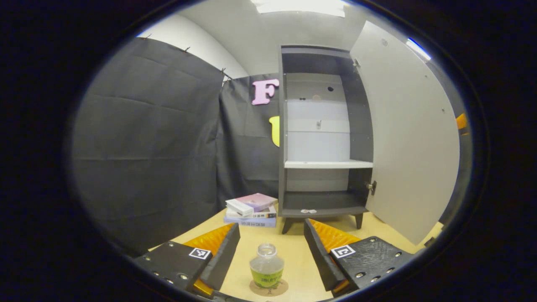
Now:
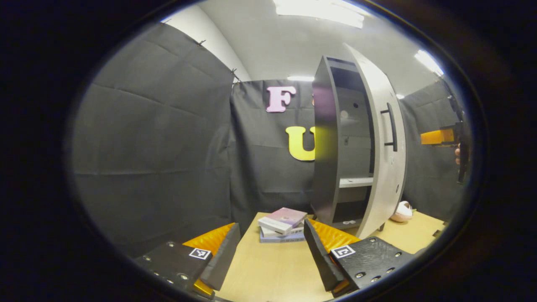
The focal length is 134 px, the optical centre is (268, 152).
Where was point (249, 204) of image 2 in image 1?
[234, 190]
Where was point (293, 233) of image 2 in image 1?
[255, 217]
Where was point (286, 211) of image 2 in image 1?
[258, 196]
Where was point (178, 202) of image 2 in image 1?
[167, 184]
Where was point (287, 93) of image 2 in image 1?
[271, 86]
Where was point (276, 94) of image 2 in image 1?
[261, 88]
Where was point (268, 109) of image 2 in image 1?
[253, 102]
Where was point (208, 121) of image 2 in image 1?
[196, 116]
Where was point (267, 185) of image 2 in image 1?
[250, 173]
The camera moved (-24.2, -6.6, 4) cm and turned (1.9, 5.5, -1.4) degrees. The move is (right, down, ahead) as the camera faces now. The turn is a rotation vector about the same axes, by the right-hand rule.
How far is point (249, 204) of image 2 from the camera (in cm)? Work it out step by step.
Same point in image 1: (234, 190)
Lens distortion: too large to triangulate
Depth ≈ 101.0 cm
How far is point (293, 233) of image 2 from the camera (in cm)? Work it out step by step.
Same point in image 1: (255, 217)
Lens distortion: too large to triangulate
Depth ≈ 52.2 cm
